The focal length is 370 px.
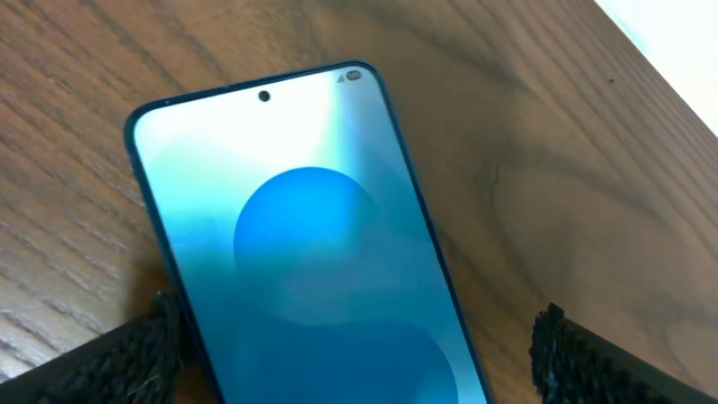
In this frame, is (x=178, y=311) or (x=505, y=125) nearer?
(x=178, y=311)

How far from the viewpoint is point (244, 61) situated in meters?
0.11

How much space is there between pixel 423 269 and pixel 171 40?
101mm

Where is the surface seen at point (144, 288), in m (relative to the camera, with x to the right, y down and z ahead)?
(-0.059, 0.023, 0.098)

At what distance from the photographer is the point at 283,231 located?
0.10m

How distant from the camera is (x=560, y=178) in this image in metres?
0.15

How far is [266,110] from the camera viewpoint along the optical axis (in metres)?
0.10

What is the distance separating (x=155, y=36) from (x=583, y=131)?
0.17 m

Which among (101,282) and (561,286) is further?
(561,286)

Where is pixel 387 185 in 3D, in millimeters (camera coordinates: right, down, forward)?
(8, -5, 111)

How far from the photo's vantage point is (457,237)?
0.433 feet

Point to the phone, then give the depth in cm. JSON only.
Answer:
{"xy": [304, 247], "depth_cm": 10.1}

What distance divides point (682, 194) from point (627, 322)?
0.07m

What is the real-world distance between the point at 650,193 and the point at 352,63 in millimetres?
154

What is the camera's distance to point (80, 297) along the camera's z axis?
0.09 m

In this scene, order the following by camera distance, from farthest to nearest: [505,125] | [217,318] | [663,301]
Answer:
[663,301] > [505,125] > [217,318]

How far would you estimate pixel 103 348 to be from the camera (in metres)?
0.07

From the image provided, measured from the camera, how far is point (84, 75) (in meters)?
0.10
